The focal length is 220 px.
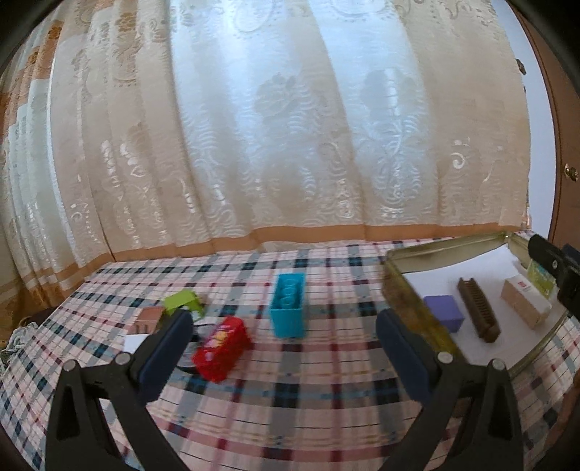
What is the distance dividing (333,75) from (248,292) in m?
0.341

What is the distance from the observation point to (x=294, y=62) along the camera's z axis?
24.4 centimetres

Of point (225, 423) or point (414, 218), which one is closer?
point (225, 423)

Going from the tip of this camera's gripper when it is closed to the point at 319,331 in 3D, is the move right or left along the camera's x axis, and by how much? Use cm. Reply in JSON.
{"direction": "right", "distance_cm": 3.7}

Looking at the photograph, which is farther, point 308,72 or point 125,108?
point 125,108

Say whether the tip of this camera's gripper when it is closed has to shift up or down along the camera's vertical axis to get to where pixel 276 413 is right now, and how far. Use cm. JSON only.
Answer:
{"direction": "down", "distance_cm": 9.4}

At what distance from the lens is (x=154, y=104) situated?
0.278 meters

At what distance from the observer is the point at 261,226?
0.407m

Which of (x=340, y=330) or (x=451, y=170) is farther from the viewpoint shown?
(x=451, y=170)

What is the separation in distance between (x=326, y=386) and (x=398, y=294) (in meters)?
0.117

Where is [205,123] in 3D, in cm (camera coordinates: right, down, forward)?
(-12.3, -19.7, 29.5)

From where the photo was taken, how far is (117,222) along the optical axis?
40.4 centimetres

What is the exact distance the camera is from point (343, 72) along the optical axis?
0.249m

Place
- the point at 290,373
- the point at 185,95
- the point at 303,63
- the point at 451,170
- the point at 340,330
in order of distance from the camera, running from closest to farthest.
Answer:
the point at 290,373, the point at 340,330, the point at 303,63, the point at 185,95, the point at 451,170

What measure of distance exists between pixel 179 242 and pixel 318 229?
27.3 cm

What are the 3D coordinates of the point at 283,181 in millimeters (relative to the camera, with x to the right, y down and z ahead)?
(-1, -111, 357)

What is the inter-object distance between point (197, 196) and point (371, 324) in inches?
13.27

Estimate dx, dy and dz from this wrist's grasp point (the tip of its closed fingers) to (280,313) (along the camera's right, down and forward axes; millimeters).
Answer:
(-3, 25, 66)

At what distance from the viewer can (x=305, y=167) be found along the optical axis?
13.07 inches

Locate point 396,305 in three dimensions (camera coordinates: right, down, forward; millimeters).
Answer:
(121, 61, 209)

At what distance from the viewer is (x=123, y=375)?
0.051 metres

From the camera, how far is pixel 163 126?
11.80 inches

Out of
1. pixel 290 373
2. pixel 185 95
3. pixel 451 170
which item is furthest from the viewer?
pixel 451 170

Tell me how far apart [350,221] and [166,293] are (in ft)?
1.064

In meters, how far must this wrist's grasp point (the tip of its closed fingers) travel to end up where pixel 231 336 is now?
0.086

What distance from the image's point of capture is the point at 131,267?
418 millimetres

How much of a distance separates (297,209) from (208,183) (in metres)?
0.156
